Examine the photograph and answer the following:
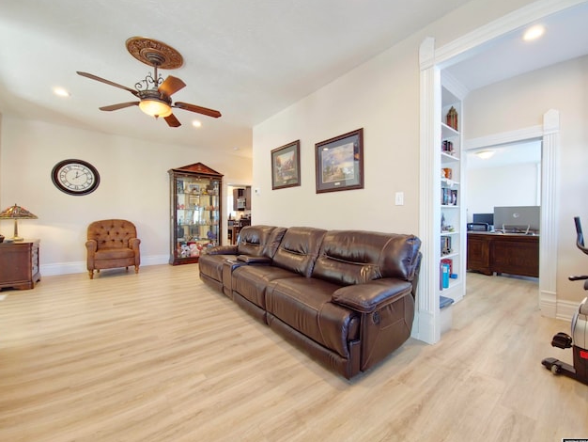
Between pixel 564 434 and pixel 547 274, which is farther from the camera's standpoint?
pixel 547 274

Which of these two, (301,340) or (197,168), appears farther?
(197,168)

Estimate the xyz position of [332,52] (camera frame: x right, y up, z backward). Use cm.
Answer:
(38, 170, -249)

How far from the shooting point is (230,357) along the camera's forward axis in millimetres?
1932

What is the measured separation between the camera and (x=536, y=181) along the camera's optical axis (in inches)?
254

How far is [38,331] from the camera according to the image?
232cm

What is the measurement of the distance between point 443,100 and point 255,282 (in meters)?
3.24

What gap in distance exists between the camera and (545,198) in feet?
9.12

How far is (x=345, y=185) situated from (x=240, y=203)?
6.55 meters

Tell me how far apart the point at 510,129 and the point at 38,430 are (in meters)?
4.88

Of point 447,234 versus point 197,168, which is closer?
point 447,234

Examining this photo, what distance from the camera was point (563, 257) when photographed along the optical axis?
8.87 feet

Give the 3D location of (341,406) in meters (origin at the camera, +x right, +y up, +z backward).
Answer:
(0.28, -1.08, -1.44)

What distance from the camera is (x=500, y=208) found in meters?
4.64

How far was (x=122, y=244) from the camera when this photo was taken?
4972 millimetres

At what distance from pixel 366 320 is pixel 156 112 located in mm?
2775

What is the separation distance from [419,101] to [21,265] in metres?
5.46

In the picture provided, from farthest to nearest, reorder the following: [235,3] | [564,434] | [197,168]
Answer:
[197,168] > [235,3] > [564,434]

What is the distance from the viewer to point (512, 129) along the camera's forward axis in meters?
3.03

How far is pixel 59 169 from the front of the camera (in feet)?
15.1

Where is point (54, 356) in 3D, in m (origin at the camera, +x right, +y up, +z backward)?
(-1.88, -1.06, -1.92)

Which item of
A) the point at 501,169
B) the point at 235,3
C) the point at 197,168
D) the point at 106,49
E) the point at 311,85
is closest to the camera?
the point at 235,3

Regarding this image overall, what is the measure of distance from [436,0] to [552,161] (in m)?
2.21
